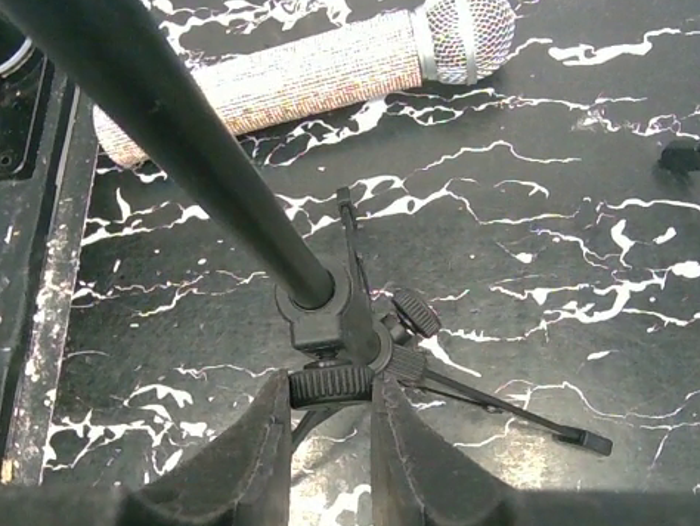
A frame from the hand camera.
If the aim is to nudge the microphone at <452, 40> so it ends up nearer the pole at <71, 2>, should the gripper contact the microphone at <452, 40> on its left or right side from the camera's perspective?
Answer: right
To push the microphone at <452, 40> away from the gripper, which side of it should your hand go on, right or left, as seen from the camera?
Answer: left
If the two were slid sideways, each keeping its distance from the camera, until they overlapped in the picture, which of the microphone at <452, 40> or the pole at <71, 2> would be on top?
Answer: the pole
